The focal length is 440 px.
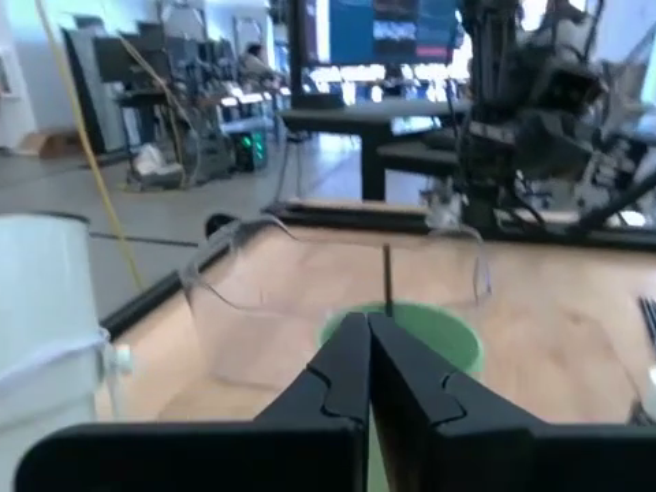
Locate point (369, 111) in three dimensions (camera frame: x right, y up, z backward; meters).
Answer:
(0.115, 0.374, -1.237)

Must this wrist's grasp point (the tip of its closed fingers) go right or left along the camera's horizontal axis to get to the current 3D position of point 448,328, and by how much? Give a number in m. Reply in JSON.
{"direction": "right", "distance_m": 0.060}

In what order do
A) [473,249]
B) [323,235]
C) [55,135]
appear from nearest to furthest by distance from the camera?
[473,249] < [323,235] < [55,135]

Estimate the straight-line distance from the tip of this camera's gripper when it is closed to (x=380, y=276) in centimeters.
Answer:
49.0

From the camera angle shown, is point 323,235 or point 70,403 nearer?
point 70,403

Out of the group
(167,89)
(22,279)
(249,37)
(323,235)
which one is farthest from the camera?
(249,37)

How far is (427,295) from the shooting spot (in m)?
0.540

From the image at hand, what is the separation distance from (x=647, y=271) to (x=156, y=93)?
179.23 inches

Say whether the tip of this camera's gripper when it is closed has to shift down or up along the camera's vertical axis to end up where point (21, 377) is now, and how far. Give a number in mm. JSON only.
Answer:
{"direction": "down", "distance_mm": 37}

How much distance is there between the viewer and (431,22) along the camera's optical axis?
1452 mm

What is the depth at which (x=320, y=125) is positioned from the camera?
126.7cm

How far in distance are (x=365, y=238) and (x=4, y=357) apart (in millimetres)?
579

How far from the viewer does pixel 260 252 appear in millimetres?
686

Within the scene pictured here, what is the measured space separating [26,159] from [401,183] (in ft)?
19.209

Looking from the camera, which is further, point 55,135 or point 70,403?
point 55,135

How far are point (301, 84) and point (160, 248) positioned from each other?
2.075 meters

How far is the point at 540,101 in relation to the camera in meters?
0.460

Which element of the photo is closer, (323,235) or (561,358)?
(561,358)

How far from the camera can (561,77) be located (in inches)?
17.46

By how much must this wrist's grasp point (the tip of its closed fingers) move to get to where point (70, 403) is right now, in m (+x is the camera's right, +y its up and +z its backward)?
(-0.134, -0.057, -0.101)

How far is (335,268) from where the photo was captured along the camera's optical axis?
0.622 meters

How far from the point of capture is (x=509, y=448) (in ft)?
0.134

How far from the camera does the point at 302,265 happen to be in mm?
636

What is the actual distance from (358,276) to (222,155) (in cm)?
445.3

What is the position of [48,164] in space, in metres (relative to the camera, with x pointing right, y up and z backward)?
(-3.372, 0.980, -5.260)

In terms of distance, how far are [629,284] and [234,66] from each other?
16.009ft

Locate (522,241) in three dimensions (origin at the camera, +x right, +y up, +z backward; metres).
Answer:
(0.301, 0.007, -0.687)
